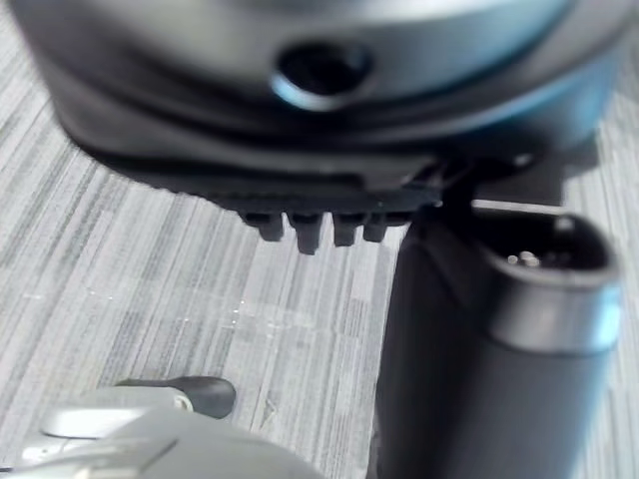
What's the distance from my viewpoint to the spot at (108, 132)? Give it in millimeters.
Depth: 45 mm.
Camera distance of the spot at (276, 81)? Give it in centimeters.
Looks like 4.1 cm.
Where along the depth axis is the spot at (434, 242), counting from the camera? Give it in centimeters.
It's 5.3 cm away.
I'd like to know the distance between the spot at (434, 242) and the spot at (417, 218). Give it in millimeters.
I get 7 mm.
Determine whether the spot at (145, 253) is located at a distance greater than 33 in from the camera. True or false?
false
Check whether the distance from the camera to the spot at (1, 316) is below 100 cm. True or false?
true
